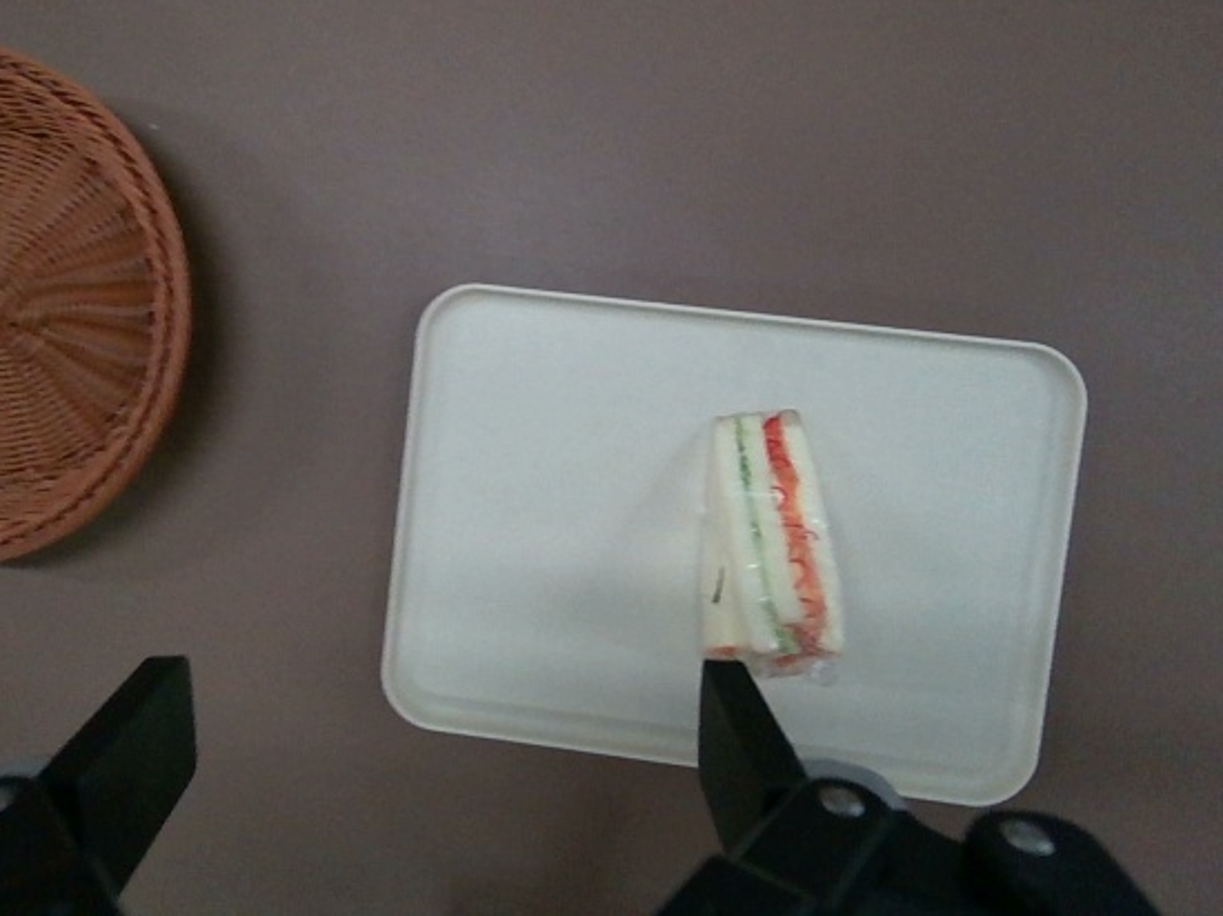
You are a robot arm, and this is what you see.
- How long is the plastic-wrapped sandwich in reality, in cm? A rough figure will do.
- 15 cm
- Set the gripper width for the plastic-wrapped sandwich: how wide is it, in cm? A rough figure will do.
- 7 cm
